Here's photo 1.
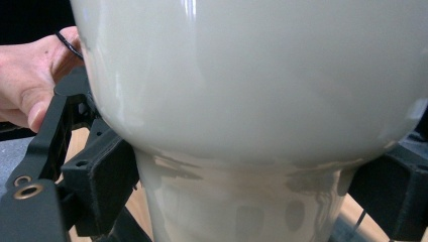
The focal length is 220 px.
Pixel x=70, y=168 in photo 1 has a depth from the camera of 6.1 centimetres.
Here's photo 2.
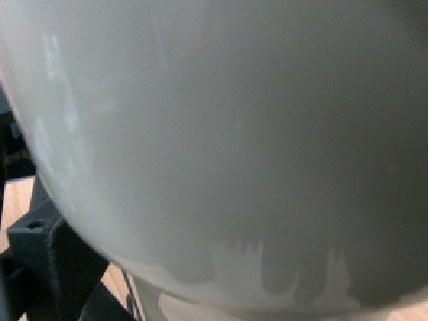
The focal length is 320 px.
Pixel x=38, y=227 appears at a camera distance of 6.8 centimetres.
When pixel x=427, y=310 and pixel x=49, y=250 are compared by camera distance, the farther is pixel x=427, y=310.
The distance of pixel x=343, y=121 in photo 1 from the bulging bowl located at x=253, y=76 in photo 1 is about 2.3 centimetres.
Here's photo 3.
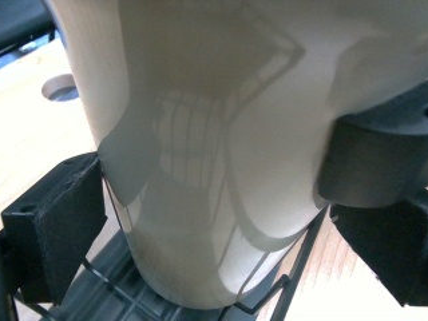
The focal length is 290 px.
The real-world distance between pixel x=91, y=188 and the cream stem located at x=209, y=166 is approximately 4.2 centimetres.
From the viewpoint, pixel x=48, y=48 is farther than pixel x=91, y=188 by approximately 26.8 centimetres.
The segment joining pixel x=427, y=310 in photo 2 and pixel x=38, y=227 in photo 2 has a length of 37.5 centimetres.
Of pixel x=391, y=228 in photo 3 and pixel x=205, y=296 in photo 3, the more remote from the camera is pixel x=205, y=296 in photo 3.
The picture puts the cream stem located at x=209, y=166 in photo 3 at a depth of 5.5 centimetres.
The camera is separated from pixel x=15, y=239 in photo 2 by 6.6 centimetres.
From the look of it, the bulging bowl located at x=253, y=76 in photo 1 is 4.2 centimetres from the camera.
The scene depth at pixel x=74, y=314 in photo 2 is 7.2 centimetres.
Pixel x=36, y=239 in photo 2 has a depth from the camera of 6.5 centimetres.
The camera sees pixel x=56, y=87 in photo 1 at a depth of 12.3 centimetres.
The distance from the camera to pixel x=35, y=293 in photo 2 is 6.9 centimetres.
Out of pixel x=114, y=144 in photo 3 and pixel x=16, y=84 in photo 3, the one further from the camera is pixel x=16, y=84 in photo 3.
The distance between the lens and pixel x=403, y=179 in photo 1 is 6.1 centimetres.
